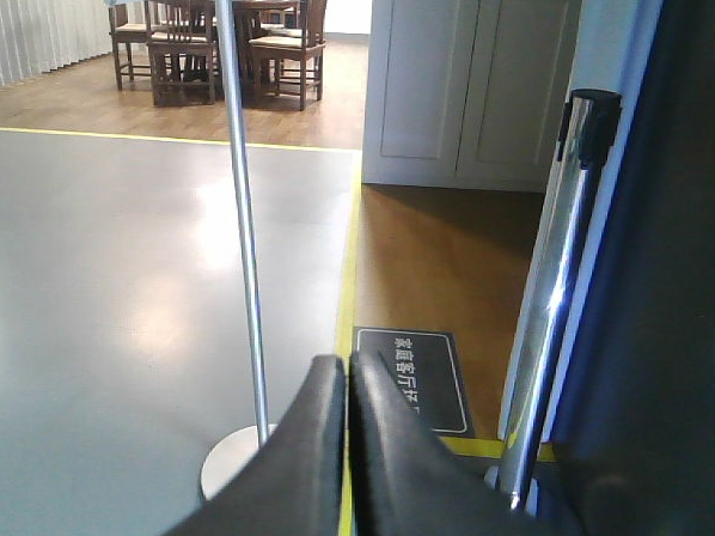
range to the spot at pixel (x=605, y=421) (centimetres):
114.1
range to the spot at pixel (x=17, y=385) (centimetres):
152.4
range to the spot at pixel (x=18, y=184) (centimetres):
258.5
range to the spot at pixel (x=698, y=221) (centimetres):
82.0
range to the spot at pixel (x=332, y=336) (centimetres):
188.2
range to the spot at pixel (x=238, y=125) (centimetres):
96.3
